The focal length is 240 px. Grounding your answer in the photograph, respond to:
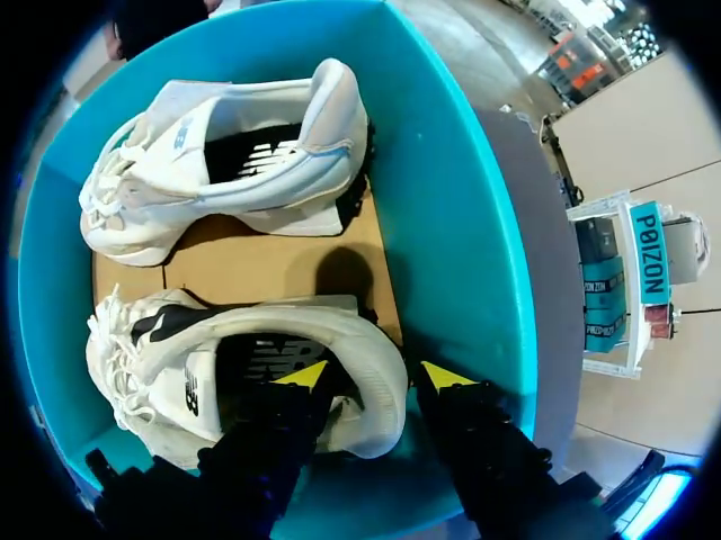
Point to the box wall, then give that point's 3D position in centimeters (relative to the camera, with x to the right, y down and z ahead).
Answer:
(451, 204), at (3.3, -3.2, 9.7)

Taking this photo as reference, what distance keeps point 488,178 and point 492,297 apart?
1.74 inches

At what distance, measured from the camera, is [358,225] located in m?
0.198

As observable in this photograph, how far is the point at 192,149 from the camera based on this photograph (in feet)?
0.250

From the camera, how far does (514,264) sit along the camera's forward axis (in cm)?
7.1

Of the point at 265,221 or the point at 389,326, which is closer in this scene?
the point at 265,221

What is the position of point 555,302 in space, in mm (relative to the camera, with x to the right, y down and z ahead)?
(245, 35, 255)

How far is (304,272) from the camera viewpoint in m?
0.185

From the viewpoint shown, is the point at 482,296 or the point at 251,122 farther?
the point at 251,122

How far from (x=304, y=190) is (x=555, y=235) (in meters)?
0.334

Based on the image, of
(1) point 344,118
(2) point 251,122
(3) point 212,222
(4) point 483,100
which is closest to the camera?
(1) point 344,118

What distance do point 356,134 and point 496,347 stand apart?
0.384 feet

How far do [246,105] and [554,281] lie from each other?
0.381m

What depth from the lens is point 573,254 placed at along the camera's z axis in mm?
277

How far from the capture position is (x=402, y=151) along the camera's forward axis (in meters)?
0.126

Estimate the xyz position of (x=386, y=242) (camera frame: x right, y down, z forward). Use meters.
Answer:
(0.008, -0.028, 0.191)

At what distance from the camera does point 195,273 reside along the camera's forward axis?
0.531ft

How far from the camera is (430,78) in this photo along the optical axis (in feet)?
0.257
